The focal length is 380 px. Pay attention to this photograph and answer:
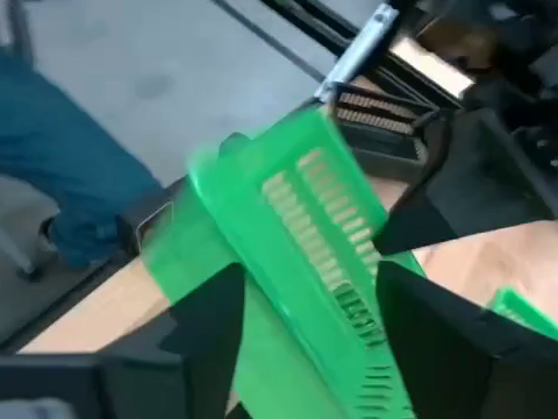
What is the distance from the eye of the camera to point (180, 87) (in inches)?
63.89

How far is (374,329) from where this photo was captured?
188 millimetres

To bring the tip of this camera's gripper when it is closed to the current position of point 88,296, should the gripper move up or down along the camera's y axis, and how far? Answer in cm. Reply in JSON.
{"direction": "down", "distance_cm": 5.3}

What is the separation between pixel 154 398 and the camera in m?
0.047

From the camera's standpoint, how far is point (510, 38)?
0.166 meters

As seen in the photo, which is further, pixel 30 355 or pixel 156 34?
pixel 156 34

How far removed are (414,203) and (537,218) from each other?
51 mm

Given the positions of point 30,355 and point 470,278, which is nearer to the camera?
point 30,355

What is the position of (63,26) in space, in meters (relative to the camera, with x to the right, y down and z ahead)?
(-0.946, -0.804, 1.640)

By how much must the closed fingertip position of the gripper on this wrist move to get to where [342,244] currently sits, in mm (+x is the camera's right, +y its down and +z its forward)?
(23, -2, 79)

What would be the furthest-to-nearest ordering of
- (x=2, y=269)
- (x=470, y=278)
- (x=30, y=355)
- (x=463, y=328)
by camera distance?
(x=2, y=269) → (x=470, y=278) → (x=463, y=328) → (x=30, y=355)

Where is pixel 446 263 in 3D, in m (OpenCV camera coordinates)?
(0.192, 0.062, 0.436)

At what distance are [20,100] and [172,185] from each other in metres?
0.400

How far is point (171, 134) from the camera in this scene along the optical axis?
1.471 metres

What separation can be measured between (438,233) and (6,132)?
0.629 m

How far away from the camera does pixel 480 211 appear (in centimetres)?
17.2

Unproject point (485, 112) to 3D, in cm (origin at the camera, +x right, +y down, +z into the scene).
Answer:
(8.7, -4.1, 16.1)

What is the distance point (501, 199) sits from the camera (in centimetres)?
17.0

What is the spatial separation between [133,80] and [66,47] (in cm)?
32.3

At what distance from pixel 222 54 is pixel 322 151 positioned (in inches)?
71.48

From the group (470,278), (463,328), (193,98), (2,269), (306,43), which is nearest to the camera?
(463,328)

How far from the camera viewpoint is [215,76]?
171.9cm

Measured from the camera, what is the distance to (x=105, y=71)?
1.556 meters

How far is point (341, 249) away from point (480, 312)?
114 millimetres

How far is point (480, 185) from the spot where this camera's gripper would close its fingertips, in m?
0.107

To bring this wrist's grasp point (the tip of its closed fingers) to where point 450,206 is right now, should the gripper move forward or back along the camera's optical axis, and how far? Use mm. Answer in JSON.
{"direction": "forward", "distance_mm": 66}

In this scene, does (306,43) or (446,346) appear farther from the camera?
(306,43)
